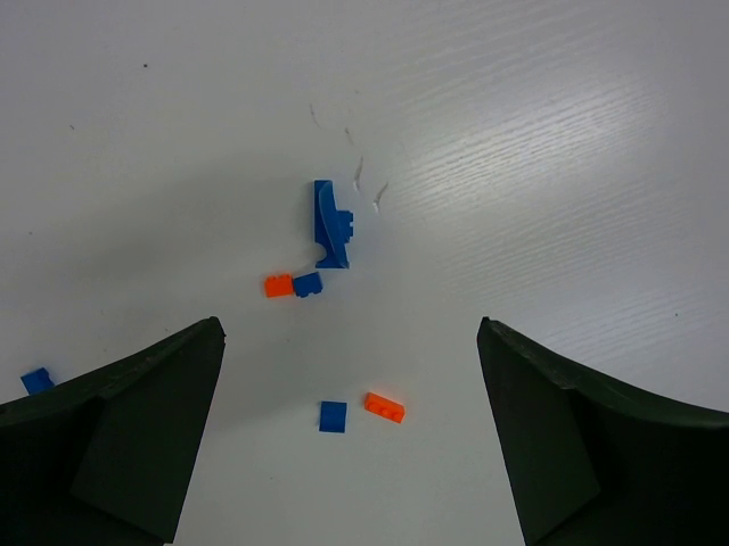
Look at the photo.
Tell me if the fingertips are on the left or right side of the small blue brick seen at 333,418 as seen in the image.
Right.
Left or right: which lateral move takes the gripper toward the orange brick seen at 381,406?
Right.
